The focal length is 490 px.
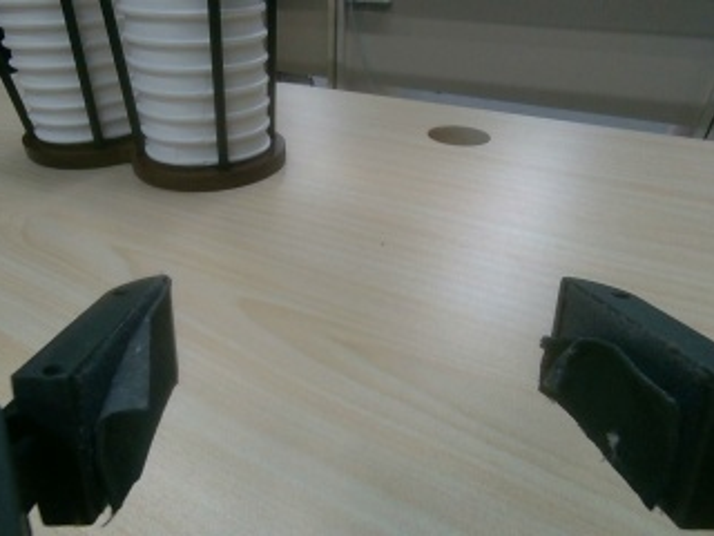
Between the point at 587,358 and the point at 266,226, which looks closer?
the point at 587,358

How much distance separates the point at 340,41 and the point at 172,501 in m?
1.678

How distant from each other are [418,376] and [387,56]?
60.49 inches

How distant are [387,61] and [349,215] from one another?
4.663 feet

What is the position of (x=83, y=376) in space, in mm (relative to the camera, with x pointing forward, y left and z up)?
(61, 36, -14)

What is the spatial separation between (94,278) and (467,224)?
0.192m

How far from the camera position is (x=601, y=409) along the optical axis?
0.274 feet

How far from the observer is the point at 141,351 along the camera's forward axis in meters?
0.075

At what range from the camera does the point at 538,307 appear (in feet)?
0.697

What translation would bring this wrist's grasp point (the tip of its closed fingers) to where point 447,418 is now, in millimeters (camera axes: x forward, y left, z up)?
(51, -30, -43)

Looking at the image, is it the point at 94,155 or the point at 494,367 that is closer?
the point at 494,367

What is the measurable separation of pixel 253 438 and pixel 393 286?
9.5 cm

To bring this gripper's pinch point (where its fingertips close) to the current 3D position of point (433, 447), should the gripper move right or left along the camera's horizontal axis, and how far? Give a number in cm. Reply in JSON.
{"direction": "right", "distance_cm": 2.5}

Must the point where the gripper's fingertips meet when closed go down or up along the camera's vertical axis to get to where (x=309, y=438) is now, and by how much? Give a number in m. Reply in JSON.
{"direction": "down", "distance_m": 0.048}

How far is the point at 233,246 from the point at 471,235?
124mm

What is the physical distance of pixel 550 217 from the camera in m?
0.275

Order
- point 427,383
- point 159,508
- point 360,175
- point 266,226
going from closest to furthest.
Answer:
1. point 159,508
2. point 427,383
3. point 266,226
4. point 360,175

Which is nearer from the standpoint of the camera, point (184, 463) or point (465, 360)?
point (184, 463)

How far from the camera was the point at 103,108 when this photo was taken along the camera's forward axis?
0.317 metres

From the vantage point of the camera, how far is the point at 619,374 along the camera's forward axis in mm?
79

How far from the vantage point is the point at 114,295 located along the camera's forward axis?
3.25 inches

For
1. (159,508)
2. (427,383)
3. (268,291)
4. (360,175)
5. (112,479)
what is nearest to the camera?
(112,479)

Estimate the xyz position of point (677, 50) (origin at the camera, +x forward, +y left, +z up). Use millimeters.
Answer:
(1164, -727, 496)

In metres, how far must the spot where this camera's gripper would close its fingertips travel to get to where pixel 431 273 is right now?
0.122

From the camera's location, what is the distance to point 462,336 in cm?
19.6

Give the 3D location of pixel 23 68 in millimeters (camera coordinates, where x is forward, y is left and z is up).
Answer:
(294, 215, 129)

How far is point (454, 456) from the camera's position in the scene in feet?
0.498
